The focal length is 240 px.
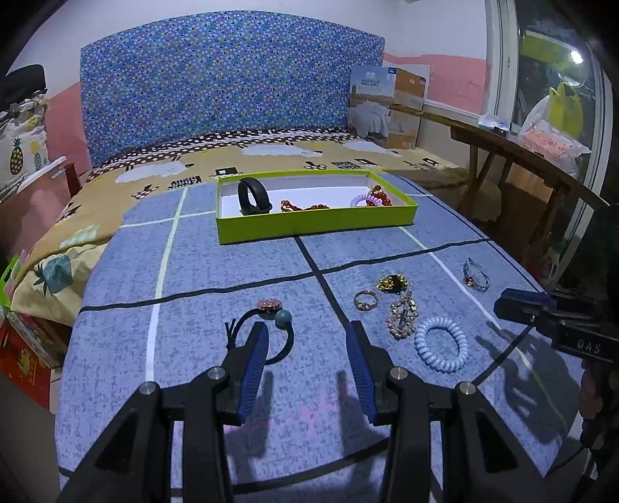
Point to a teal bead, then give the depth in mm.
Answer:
(283, 319), 179 mm

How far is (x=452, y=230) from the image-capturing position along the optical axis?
33.6 centimetres

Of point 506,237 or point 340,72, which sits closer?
point 506,237

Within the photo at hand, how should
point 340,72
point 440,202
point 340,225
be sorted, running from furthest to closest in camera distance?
point 340,72
point 440,202
point 340,225

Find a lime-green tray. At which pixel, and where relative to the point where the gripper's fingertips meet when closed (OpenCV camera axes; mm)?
[315, 226], offset (11, -82, 156)

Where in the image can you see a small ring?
(364, 300)

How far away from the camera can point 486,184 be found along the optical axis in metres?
0.865

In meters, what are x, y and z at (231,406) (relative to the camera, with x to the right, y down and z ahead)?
(-0.024, 0.045, 0.064)

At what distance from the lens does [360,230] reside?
308mm

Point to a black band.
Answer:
[253, 196]

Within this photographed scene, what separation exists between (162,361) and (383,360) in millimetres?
152

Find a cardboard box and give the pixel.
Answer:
(386, 105)

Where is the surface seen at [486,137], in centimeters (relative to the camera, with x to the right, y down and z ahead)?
(42.1, -30.0, 37.5)

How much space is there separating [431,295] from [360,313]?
0.085 metres

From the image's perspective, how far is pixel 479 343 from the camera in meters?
0.170

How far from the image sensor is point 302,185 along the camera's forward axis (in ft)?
1.326

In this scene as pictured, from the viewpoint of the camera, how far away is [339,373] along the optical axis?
0.152 meters

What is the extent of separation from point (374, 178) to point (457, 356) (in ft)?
1.146

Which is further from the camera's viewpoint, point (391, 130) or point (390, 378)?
point (391, 130)

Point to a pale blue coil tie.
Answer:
(440, 344)

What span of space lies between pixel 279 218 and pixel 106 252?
240 millimetres

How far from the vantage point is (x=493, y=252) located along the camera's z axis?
29.9cm

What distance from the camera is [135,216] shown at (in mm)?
311
